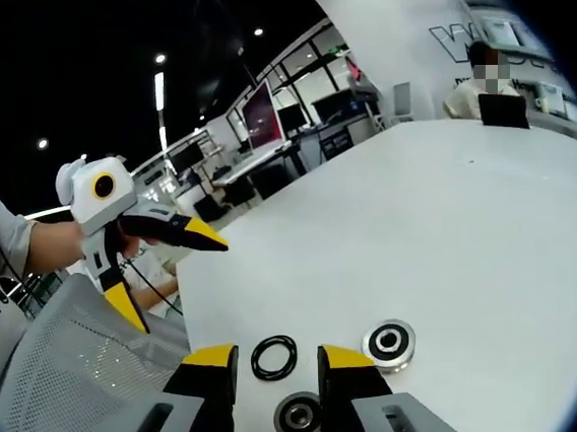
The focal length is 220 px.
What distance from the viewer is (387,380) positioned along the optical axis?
110mm

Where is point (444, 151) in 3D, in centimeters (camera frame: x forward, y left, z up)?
(41.8, -38.8, 17.2)

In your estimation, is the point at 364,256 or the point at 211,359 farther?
the point at 364,256

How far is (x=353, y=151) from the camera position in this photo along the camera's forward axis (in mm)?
712

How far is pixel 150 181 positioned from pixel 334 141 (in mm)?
4164

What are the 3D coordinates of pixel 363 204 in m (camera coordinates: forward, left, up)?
(0.356, -0.128, 0.022)

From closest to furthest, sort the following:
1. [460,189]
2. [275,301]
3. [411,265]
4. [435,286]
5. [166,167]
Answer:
1. [435,286]
2. [411,265]
3. [275,301]
4. [460,189]
5. [166,167]

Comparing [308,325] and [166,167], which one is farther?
[166,167]

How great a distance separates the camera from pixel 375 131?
2119 millimetres

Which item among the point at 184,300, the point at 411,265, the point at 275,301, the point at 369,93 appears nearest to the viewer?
the point at 411,265

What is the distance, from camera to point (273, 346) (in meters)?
0.181

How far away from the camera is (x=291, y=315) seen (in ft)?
0.688

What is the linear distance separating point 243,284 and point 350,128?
7.001ft

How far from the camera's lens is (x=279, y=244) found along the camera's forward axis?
354 mm

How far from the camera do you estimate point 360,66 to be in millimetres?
1837

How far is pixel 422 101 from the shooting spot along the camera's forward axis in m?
1.575

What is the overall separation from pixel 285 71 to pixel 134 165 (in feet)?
12.613

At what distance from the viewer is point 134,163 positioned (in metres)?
3.966

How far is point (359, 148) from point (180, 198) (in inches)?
124.66

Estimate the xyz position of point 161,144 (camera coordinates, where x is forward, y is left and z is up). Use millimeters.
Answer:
(4107, 2856, 1721)

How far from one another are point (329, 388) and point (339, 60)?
3.658 metres

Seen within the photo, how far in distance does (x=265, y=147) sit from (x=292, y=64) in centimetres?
346.7

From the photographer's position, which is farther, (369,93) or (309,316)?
(369,93)
